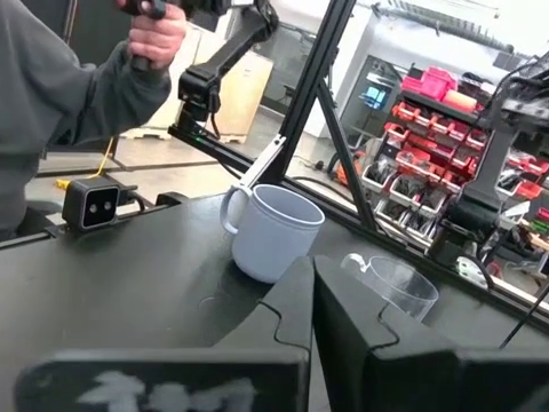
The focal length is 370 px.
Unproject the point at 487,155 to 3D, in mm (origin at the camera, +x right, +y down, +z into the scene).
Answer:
(385, -92, 673)

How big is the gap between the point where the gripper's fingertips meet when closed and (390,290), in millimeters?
264

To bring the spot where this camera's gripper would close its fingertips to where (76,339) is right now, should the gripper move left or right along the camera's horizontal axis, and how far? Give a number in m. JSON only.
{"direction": "left", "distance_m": 0.152}

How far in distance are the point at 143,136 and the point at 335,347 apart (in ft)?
11.907

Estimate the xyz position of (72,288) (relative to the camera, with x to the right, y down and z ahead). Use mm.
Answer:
(-167, 68, 306)

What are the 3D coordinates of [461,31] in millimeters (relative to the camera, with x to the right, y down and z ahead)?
(1960, -1829, 3907)

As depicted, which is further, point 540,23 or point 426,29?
point 426,29

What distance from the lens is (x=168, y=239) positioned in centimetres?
43.1

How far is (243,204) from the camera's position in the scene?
0.475 m

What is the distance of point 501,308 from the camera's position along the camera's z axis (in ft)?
2.025

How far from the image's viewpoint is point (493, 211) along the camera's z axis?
62.2cm

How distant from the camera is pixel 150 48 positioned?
478mm

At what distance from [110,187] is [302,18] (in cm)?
446.6

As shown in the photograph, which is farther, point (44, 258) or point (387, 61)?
point (387, 61)

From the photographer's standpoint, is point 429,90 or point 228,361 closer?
point 228,361

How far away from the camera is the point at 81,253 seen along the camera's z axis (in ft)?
1.150

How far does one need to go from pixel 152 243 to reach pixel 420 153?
202.2 centimetres

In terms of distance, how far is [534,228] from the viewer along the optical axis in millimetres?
2079

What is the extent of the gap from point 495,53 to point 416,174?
8.780 ft

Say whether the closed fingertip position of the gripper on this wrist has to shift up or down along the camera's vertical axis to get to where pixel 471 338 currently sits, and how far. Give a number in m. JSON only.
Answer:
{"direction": "down", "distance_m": 0.154}

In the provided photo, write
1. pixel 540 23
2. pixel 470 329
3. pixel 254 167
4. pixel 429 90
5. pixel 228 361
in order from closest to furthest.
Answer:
1. pixel 228 361
2. pixel 470 329
3. pixel 254 167
4. pixel 429 90
5. pixel 540 23

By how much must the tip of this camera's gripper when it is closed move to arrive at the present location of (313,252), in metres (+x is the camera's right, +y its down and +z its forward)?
(0.047, 0.048, 0.437)

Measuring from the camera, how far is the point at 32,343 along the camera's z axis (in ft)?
0.817

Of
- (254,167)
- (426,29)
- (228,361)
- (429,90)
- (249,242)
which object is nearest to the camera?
(228,361)

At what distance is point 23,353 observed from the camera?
24.1 cm

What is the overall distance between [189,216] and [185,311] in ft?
0.625

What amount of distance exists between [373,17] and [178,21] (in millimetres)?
4481
